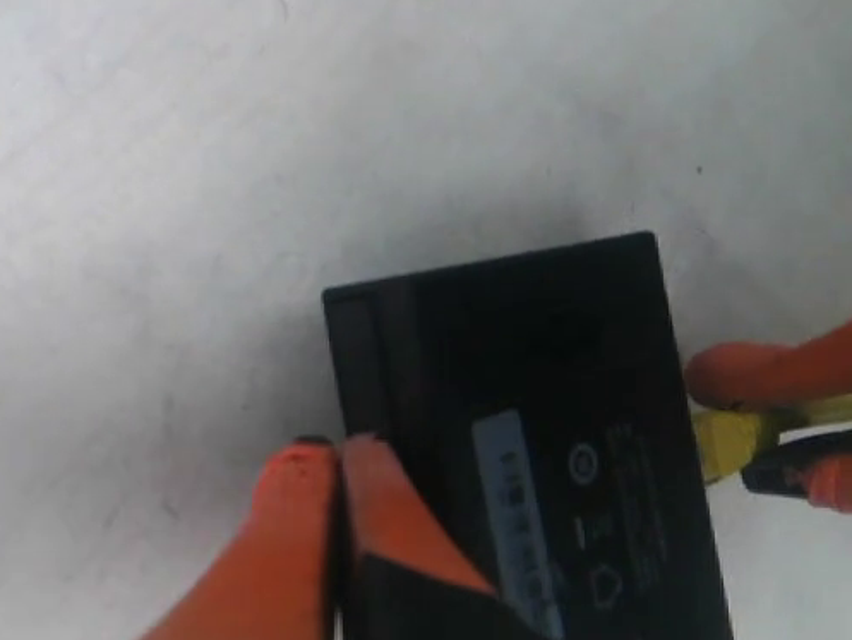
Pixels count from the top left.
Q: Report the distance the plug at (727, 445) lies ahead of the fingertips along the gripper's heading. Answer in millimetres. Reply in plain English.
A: The plug at (727, 445) lies ahead of the gripper tips, along the gripper axis, by 38 mm.
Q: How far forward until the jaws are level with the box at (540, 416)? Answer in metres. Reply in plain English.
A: Projected onto the approach axis, the distance from the fingertips to the box at (540, 416) comes to 0.011 m.
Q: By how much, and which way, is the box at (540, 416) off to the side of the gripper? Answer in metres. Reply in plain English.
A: Compared with the fingertips, the box at (540, 416) sits off to the side by 0.030 m right.
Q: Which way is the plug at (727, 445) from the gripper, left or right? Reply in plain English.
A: With the gripper as reference, the plug at (727, 445) sits to the right.
